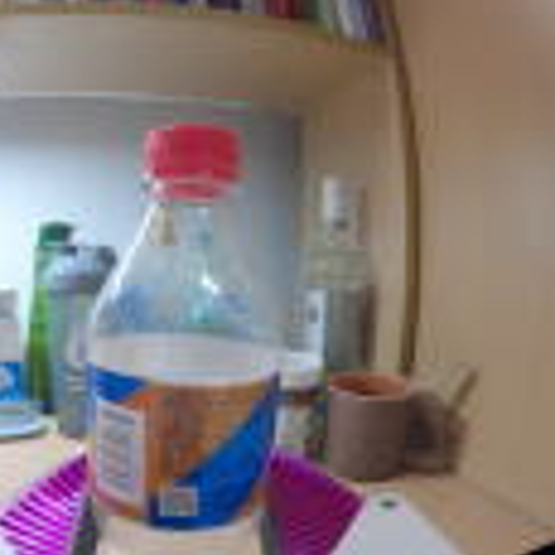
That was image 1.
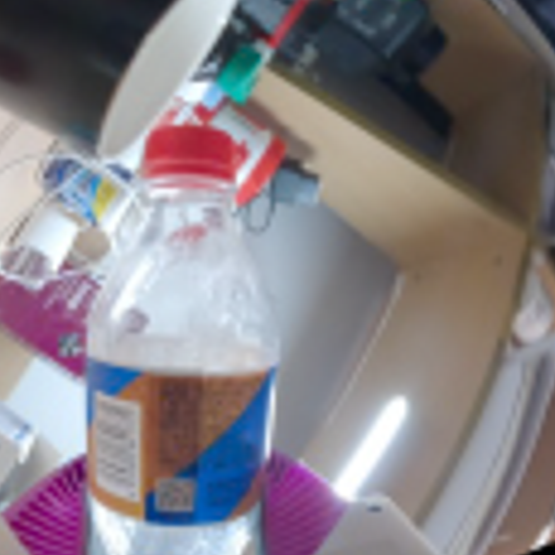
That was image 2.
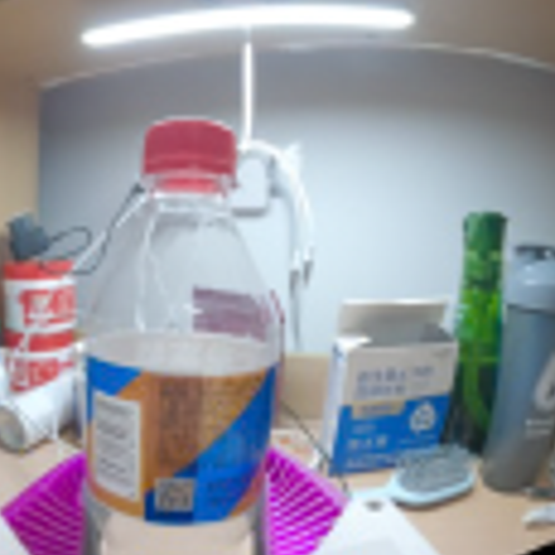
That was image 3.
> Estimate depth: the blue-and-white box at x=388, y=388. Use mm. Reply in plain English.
About 379 millimetres.
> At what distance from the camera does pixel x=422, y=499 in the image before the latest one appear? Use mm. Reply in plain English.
The camera is 349 millimetres from pixel x=422, y=499 in the image before the latest one.
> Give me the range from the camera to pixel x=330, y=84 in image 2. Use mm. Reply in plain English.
Roughly 805 millimetres from the viewpoint.
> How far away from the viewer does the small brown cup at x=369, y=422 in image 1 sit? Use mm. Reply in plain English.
397 millimetres or so.
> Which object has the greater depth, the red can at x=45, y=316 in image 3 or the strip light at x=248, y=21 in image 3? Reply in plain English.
The red can is the more distant one.
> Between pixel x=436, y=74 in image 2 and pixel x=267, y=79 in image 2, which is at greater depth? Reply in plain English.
Pixel x=436, y=74 in image 2 is farther.
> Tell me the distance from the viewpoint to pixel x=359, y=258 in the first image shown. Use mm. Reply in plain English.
That's 555 millimetres.
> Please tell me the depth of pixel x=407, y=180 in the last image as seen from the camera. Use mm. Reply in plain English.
Depth: 618 millimetres.
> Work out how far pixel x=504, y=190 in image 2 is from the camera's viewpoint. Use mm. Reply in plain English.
Close to 540 millimetres.
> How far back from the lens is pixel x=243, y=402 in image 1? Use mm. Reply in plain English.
Around 98 millimetres.
